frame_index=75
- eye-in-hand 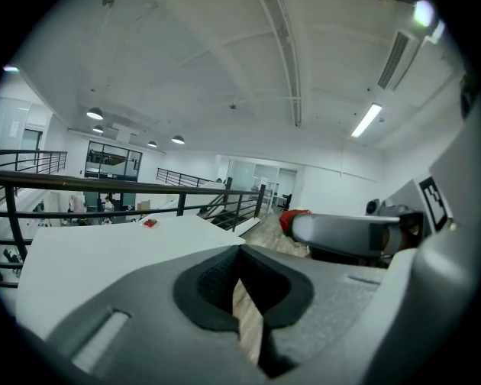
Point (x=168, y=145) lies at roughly 5.95 meters from the camera.
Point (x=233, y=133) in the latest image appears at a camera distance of 4.18 meters.
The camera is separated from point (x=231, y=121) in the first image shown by 4.17 meters.
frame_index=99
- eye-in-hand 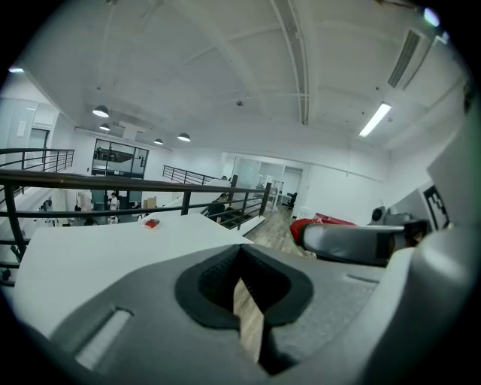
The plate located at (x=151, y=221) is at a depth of 0.59 meters.
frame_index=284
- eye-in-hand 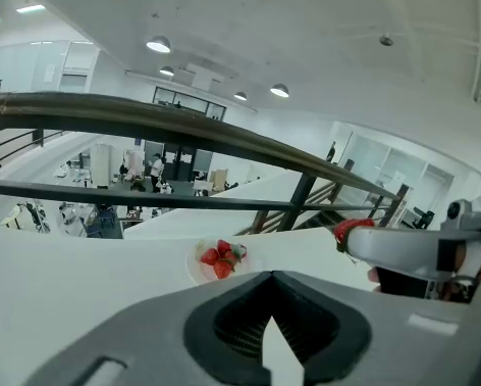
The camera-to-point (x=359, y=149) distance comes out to 4.20 meters.
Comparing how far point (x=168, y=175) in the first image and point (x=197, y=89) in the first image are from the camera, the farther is point (x=168, y=175) in the first image.
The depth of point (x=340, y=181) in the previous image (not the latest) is 2.67 meters.
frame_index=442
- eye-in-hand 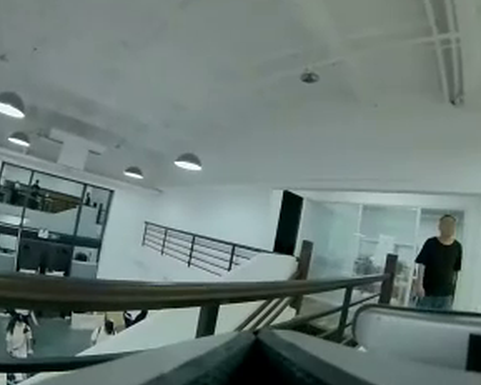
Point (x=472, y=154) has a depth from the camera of 2.47 meters.
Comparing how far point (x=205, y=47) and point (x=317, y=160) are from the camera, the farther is point (x=317, y=160).
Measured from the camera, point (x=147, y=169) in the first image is 6.06 meters away.
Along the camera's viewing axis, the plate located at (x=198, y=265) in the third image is 0.28 meters out.
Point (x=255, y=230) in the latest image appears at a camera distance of 5.30 meters.
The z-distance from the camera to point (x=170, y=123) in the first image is 4.47 meters.
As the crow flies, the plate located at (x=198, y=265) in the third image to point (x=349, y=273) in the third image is 0.41 meters.
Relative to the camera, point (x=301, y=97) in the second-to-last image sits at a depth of 4.14 meters.
